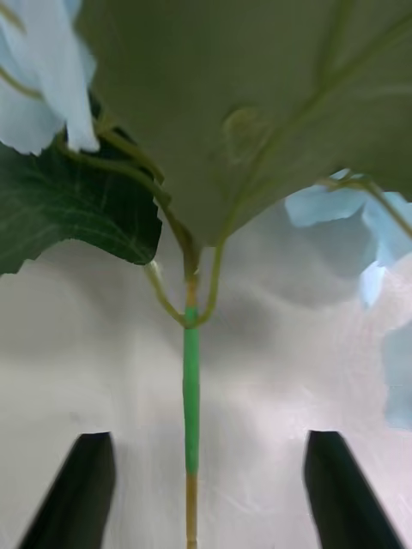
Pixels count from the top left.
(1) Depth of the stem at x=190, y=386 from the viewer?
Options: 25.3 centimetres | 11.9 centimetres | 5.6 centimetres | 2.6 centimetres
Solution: 11.9 centimetres
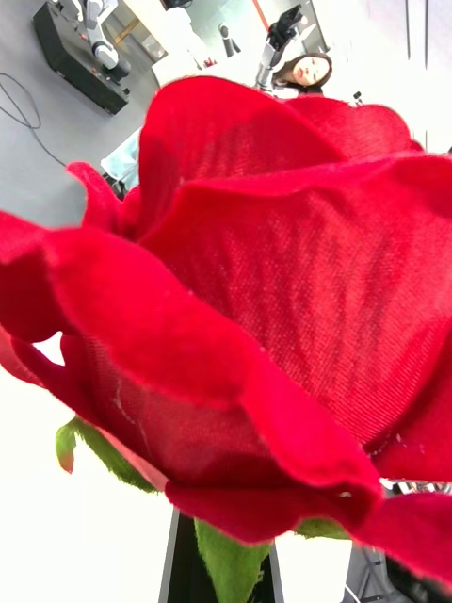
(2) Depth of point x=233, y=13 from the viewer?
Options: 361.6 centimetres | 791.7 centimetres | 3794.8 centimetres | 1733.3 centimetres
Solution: 361.6 centimetres
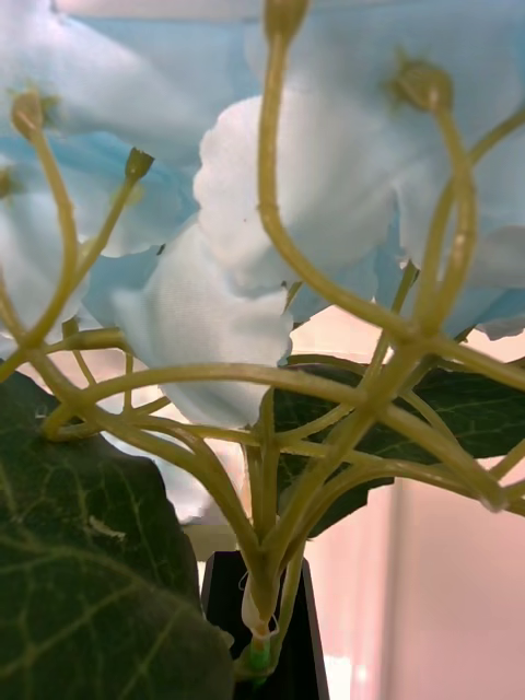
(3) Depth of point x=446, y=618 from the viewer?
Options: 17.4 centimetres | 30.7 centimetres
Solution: 30.7 centimetres
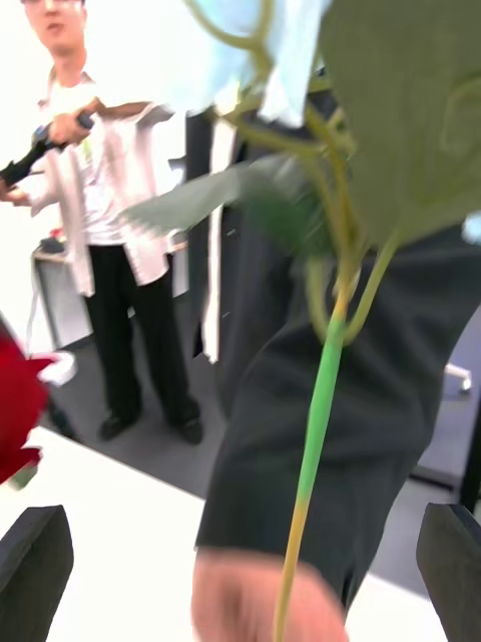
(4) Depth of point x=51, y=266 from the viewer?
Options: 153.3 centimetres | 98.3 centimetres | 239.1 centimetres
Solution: 239.1 centimetres
